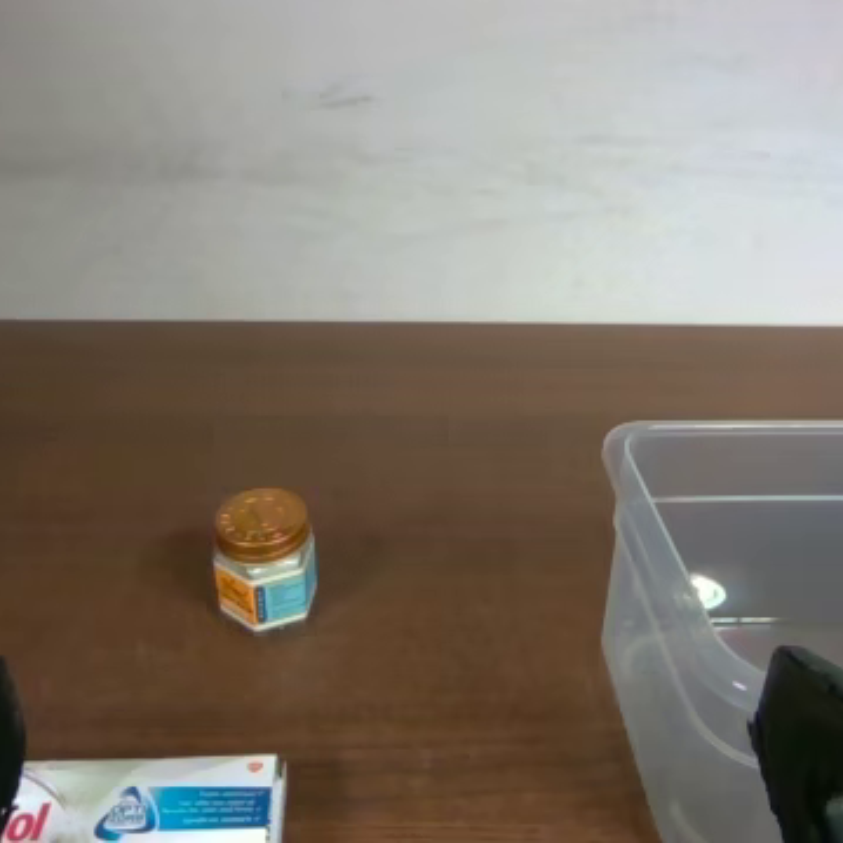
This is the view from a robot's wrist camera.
Query: Give me the fingertip distance to the small gold-lidded jar at pixel (266, 541). In cm, please.
Result: 23.1 centimeters
